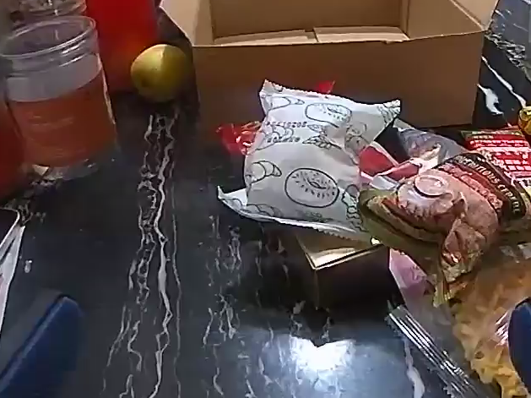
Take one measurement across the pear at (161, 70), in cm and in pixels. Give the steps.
Real size ≈ 5.5 cm
Edge pixels: (161, 44), (161, 103)
Size in the image = 103 − 44 = 59 px
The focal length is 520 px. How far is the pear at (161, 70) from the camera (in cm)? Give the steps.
Depth = focal length × real size ÷ size in the image = 520 × 5.5 ÷ 59 = 48.5 cm
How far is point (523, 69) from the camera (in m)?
0.531
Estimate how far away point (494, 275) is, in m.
0.250
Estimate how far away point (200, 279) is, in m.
0.302
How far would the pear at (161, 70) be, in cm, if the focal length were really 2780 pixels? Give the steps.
Depth = focal length × real size ÷ size in the image = 2780 × 5.5 ÷ 59 = 259.2 cm
